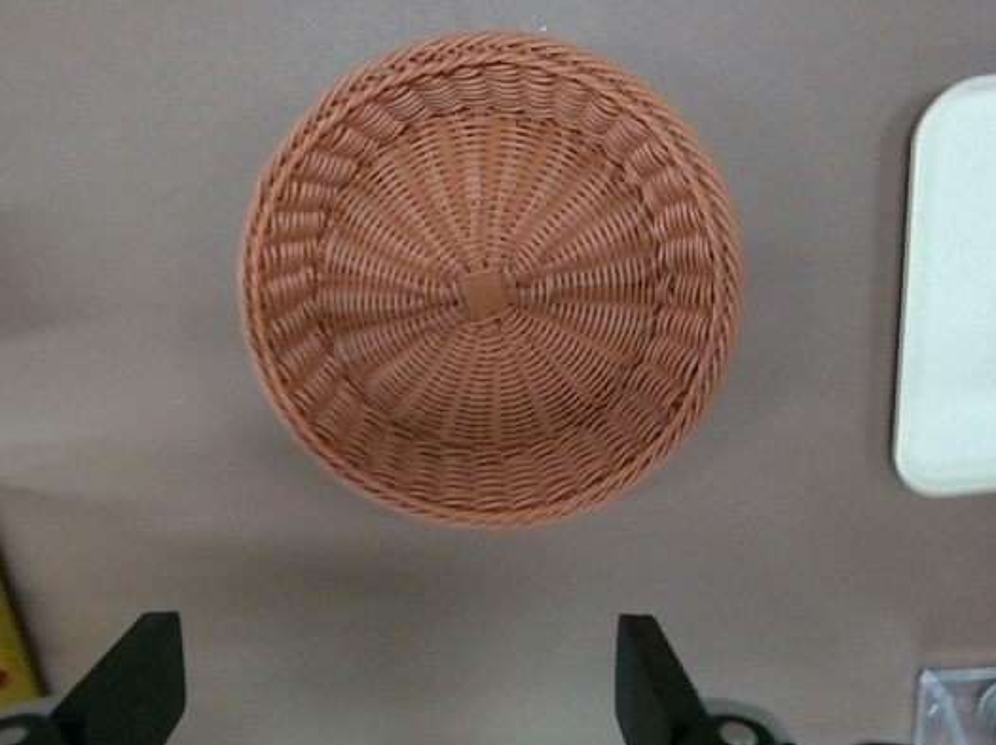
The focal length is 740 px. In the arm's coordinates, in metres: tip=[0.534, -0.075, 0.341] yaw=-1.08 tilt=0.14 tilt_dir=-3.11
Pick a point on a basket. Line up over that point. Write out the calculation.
Basket: at (490, 260)
Going straight down, the gripper lands at: (470, 323)
Error right in the image ≈ 0.012 m
Error up in the image ≈ 0.040 m
Image right, in the arm's axes = (cos(yaw), sin(yaw)) = (cos(-1.08), sin(-1.08)) = (0.471, -0.882)
Image up, in the arm's axes = (-sin(yaw), cos(yaw)) = (0.882, 0.471)
Move = error right * image right + error up * image up = 0.012 * (0.471, -0.882) + 0.040 * (0.882, 0.471) = (0.041, 0.008) m
New position = tip + move = (0.534, -0.075) + (0.041, 0.008) = (0.575, -0.067) m
Length of the move = sqrt(0.041^2 + 0.008^2) = 0.042 m
Already lined up (within 0.02 m)? 0.042 >= 0.02, so no
